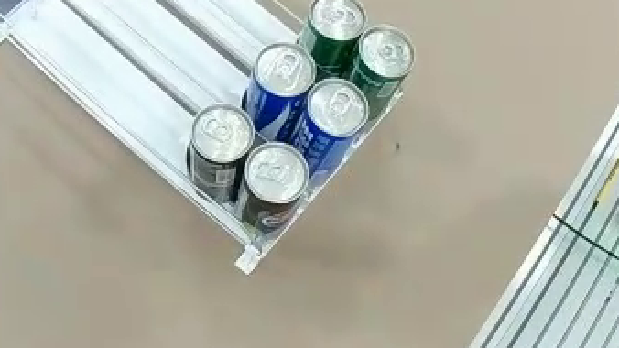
Prompt: A sideways reach starts at the green can at (383, 63) and ends at the blue can at (277, 87). Which image direction is that, right or left? Return JSON.
Response: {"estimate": "left"}

Prompt: To shift a zoomed-in viewing window from the black can at (273, 173) over to the green can at (383, 63), would the window move left or right? Return JSON.
Response: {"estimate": "right"}

